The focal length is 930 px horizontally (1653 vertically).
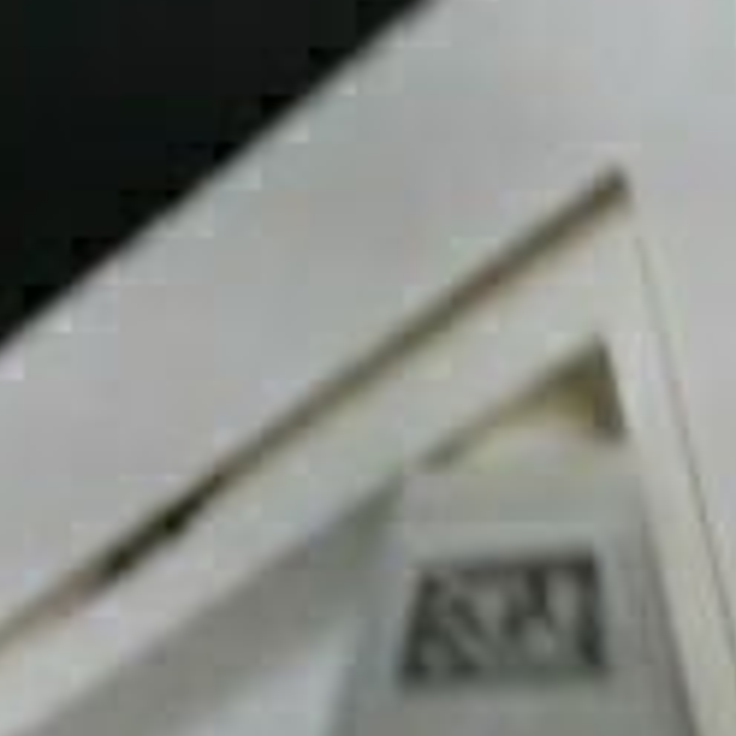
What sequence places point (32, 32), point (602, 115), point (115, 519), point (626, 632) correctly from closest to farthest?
point (626, 632) < point (602, 115) < point (115, 519) < point (32, 32)

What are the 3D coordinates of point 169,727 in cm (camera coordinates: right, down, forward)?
(-3.5, 3.6, 16.8)

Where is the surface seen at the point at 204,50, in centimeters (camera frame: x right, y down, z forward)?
(-2.7, -2.9, 15.6)

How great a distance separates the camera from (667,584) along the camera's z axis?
0.395ft

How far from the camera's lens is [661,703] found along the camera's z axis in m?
0.08

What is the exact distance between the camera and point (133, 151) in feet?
0.52

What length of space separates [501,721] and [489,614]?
0.01 m

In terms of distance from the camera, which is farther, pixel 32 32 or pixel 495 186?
pixel 32 32

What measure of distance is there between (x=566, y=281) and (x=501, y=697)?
4.5 centimetres

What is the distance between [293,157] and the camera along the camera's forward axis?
12.5cm

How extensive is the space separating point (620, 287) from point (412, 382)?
0.092 ft

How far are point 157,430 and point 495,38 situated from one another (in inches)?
2.21

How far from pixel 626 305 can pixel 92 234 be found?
9.2cm

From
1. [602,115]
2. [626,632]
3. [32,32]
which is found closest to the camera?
[626,632]

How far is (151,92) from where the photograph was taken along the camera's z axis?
0.519 feet

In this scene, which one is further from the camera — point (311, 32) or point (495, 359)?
point (311, 32)

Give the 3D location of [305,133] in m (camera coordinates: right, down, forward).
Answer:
(-0.008, -0.018, 0.125)

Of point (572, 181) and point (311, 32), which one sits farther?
point (311, 32)

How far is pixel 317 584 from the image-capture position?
159 millimetres

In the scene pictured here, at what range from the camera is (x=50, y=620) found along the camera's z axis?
143 millimetres

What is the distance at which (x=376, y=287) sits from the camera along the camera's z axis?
0.12 meters

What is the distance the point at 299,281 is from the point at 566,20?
40 millimetres

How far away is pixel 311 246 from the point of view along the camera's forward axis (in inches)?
4.97
